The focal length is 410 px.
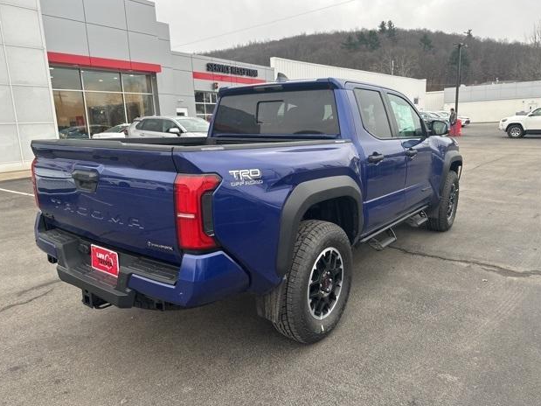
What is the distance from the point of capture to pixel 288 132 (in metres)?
3.64

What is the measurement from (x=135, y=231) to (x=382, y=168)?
227cm

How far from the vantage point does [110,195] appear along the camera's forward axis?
2.38 meters

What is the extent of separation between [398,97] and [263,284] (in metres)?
3.07

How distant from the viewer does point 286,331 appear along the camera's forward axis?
9.09ft

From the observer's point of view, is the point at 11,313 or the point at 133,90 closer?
the point at 11,313

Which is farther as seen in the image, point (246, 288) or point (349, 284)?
point (349, 284)

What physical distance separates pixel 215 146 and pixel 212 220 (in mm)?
414

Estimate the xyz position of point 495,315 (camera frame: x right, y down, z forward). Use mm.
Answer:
(1829, 915, 3297)

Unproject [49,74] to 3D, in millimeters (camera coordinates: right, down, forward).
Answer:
(-8270, -4789, 15157)

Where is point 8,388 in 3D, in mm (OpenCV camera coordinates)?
(-1639, 1161, 2533)

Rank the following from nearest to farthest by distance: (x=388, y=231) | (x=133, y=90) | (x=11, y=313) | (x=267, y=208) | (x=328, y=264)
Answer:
(x=267, y=208), (x=328, y=264), (x=11, y=313), (x=388, y=231), (x=133, y=90)

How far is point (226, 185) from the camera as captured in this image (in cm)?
217

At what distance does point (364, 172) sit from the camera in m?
3.39

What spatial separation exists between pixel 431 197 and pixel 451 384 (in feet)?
9.89

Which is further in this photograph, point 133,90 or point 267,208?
point 133,90

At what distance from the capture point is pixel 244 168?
2.29 m

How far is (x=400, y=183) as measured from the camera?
4081 mm

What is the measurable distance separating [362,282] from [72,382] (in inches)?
104

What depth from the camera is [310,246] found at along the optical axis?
9.04ft

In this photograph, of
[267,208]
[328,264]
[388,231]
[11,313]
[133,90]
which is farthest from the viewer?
[133,90]

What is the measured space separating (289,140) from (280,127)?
6.6 inches

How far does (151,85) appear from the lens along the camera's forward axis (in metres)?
20.8
